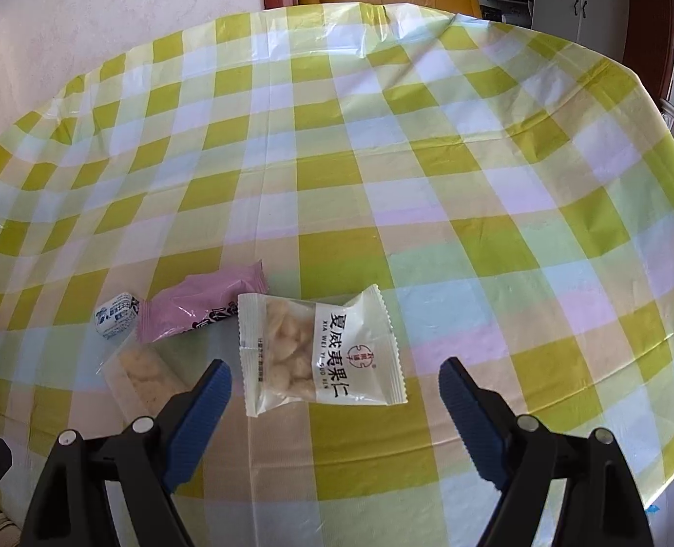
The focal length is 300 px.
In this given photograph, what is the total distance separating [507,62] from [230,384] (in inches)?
17.75

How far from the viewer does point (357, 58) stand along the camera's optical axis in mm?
363

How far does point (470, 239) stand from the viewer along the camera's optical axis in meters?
0.201

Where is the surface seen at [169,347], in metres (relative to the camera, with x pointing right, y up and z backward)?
(-0.102, -0.044, -0.159)

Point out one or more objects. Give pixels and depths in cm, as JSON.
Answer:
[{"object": "tablecloth", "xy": [435, 197], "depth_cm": 23.1}, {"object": "white nut packet", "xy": [320, 351], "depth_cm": 13.9}]

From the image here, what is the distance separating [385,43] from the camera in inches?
14.18

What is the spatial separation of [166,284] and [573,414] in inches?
10.84

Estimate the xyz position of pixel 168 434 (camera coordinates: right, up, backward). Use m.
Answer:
(-0.046, -0.044, -0.065)

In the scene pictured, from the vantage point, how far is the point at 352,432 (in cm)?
12.8

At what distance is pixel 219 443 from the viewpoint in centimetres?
12.4

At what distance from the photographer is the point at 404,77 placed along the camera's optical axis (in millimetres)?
325

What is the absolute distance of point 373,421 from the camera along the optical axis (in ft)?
0.429

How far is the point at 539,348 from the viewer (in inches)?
5.71

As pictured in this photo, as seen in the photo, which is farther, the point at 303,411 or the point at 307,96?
the point at 307,96

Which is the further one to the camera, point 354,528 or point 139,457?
point 354,528

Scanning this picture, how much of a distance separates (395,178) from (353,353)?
164 millimetres

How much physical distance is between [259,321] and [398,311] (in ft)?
0.255

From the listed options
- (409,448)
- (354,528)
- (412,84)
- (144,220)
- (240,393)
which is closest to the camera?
(354,528)
